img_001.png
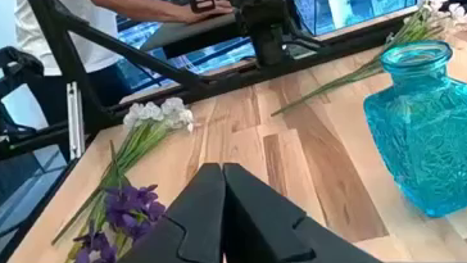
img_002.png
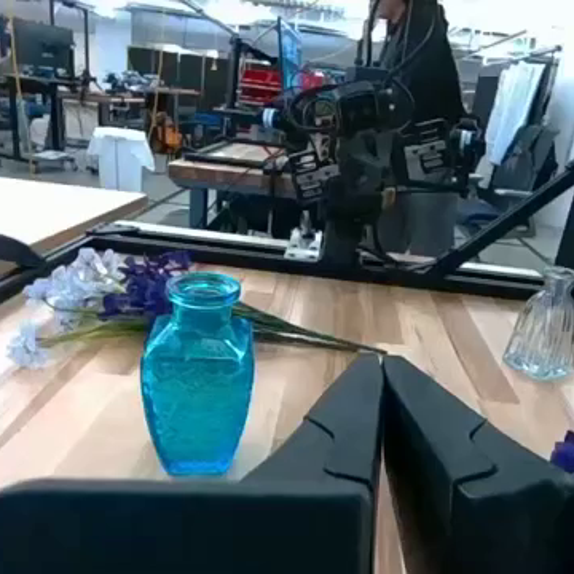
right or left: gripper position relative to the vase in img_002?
Right

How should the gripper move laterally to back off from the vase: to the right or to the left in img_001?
Left

